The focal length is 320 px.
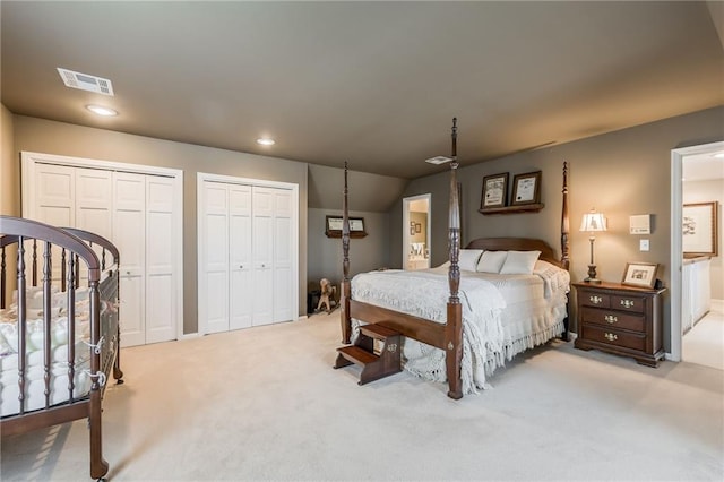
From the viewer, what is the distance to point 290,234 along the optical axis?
4879mm

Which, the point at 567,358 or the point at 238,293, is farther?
the point at 238,293

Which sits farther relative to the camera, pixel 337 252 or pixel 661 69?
pixel 337 252

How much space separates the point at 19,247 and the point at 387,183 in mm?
5330

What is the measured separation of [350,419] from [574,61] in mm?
2893

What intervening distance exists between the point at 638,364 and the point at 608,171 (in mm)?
2115

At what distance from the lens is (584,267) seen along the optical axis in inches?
154

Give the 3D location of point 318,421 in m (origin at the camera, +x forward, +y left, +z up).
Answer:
(2.18, 0.30, -1.24)

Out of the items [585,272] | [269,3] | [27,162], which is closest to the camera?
[269,3]

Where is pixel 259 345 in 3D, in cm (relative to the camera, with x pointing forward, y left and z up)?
(375, 121, -124)

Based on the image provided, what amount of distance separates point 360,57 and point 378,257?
5.13 metres

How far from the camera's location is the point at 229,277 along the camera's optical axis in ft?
14.3

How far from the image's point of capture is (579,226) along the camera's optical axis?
392cm

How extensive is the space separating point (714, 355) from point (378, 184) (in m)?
4.96

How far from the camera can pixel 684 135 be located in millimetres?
3148

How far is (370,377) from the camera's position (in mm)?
2781

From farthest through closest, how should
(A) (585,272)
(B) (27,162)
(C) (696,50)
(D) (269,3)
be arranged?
(A) (585,272)
(B) (27,162)
(C) (696,50)
(D) (269,3)

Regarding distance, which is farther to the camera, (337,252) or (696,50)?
(337,252)

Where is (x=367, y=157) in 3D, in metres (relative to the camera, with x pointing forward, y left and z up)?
(4.78, -0.08, 1.25)

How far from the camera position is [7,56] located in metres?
2.09

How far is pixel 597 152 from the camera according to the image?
3.77m

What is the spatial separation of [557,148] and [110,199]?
17.9ft

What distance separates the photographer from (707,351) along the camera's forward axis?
11.4ft
